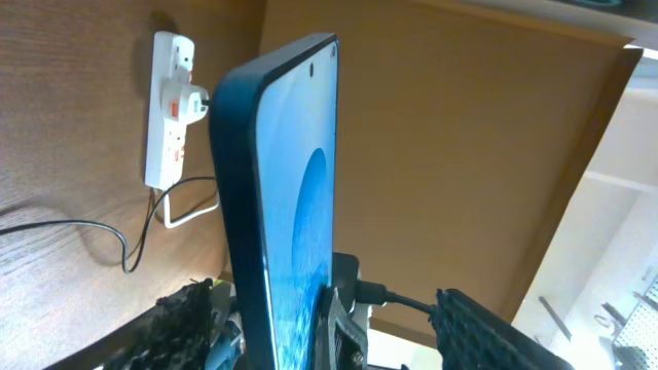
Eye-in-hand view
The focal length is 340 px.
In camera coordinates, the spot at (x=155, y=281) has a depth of 566mm.
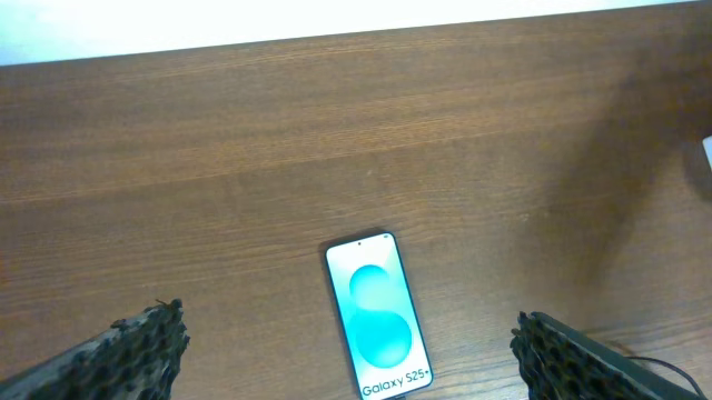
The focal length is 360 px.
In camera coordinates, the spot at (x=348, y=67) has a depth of 417mm.
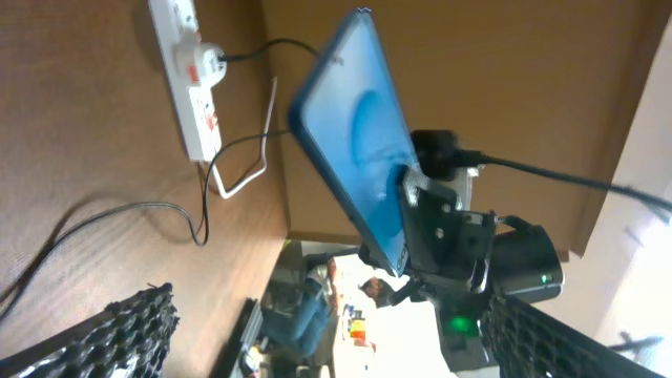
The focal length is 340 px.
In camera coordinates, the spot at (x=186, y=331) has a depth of 471mm.
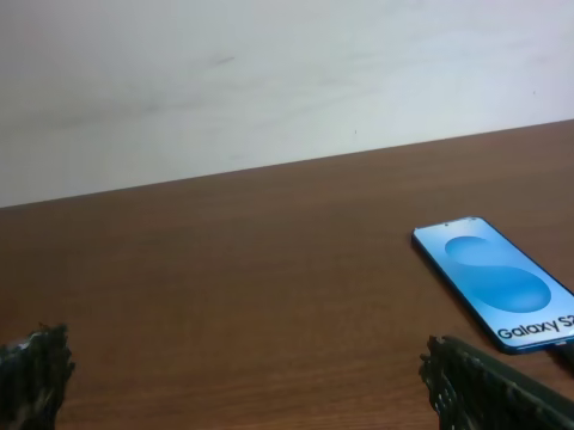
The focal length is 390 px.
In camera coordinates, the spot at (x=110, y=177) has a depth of 615mm.
